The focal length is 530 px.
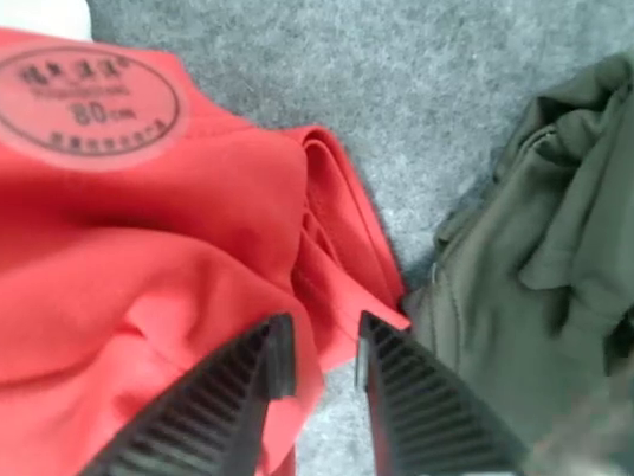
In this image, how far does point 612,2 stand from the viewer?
153 mm

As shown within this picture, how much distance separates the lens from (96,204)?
0.095m

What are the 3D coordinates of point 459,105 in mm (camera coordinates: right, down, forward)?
(43, -40, 163)

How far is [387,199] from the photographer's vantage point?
0.173 meters

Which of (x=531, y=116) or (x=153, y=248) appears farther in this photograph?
(x=531, y=116)

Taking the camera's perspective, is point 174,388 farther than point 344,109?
No

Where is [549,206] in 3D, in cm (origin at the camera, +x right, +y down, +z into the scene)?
(7.2, -1.0, 16.5)

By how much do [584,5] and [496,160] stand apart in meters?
0.049

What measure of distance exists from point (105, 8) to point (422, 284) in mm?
128

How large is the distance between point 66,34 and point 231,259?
8.0 cm

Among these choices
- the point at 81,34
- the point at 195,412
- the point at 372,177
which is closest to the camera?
the point at 195,412

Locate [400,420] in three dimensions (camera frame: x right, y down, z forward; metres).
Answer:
(0.014, 0.031, 0.091)

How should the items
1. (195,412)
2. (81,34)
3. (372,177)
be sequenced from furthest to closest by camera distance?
(372,177)
(81,34)
(195,412)

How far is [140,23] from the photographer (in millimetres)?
154

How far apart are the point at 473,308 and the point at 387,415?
0.083m

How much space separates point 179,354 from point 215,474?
30mm

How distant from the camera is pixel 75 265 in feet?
0.286

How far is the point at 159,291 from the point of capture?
0.318 feet

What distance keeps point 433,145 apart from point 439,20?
0.036 meters

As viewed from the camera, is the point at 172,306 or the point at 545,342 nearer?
the point at 172,306

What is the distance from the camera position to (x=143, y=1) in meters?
0.152

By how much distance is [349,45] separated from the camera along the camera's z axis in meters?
0.157

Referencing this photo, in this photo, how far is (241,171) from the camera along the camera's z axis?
11.3 centimetres
